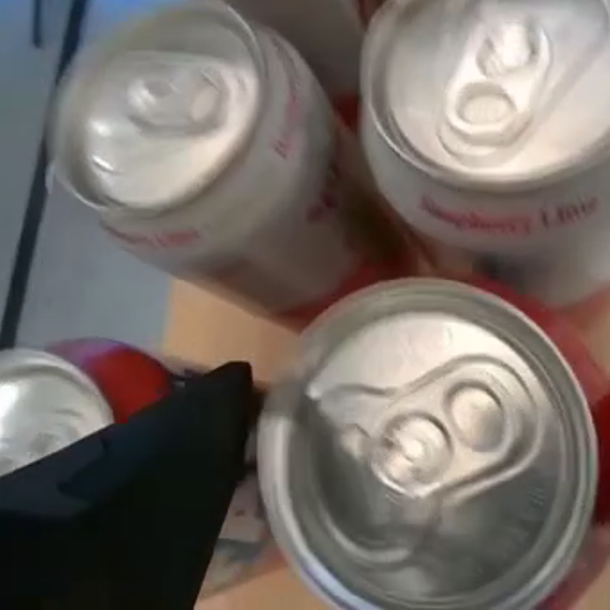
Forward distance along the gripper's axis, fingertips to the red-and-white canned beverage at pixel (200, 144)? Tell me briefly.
About 3.0 centimeters, forward only.

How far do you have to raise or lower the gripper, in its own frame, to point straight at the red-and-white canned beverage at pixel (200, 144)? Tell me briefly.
4.3 centimeters up relative to the gripper axis.

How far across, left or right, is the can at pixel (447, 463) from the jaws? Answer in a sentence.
I'd say 0.3 centimeters to the right.

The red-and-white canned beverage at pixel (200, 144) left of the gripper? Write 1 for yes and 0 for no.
1

